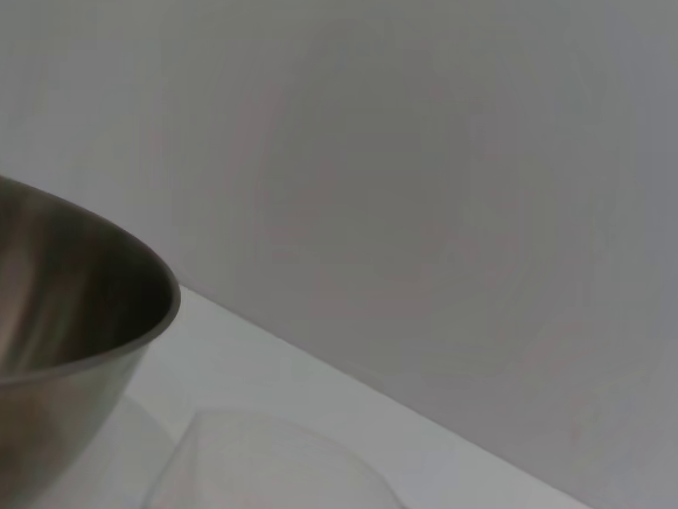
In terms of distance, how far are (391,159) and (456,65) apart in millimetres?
70

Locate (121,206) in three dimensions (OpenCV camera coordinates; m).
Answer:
(-0.177, -0.040, 0.582)

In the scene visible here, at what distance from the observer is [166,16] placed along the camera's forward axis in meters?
0.530

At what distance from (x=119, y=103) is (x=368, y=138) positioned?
22.7 centimetres

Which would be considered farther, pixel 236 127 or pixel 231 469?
pixel 236 127

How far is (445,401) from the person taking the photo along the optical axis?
454 millimetres

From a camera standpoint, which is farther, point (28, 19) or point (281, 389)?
point (28, 19)

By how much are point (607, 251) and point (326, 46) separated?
0.722 ft

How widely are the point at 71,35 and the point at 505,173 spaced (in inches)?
14.98

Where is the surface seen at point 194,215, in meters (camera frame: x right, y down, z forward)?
(-0.111, -0.030, 0.543)

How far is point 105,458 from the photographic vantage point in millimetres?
308

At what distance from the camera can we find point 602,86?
379 mm

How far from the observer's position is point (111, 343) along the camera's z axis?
0.900 ft

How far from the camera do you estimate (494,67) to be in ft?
1.338

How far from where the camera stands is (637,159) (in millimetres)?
375

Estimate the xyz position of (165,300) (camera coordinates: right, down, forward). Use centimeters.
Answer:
(-6.2, 1.6, 25.3)

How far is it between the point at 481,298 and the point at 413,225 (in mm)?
62

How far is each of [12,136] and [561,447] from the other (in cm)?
52.3

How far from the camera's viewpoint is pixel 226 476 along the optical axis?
12.61 inches

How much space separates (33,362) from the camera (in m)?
0.293
